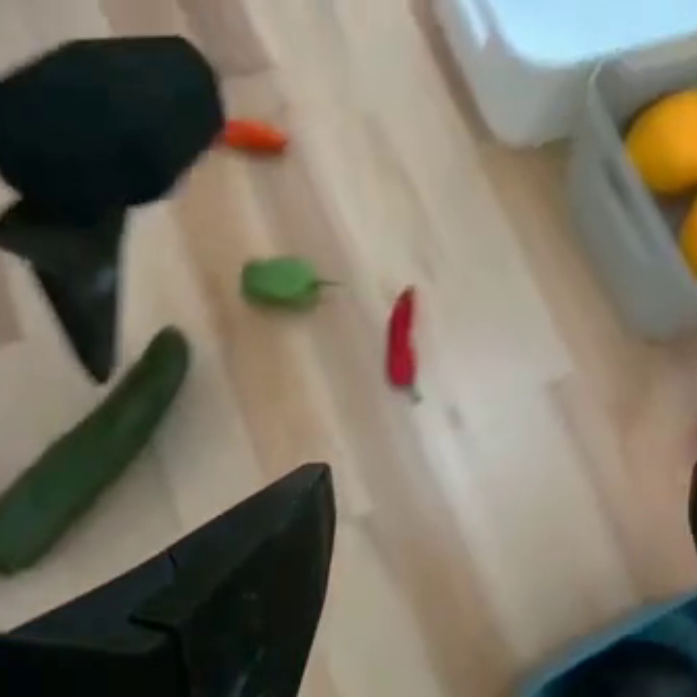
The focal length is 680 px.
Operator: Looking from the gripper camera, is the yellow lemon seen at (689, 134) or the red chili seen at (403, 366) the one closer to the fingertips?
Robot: red chili
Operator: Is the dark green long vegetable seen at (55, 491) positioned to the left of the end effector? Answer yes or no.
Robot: yes
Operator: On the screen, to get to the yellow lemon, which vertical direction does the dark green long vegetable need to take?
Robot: up
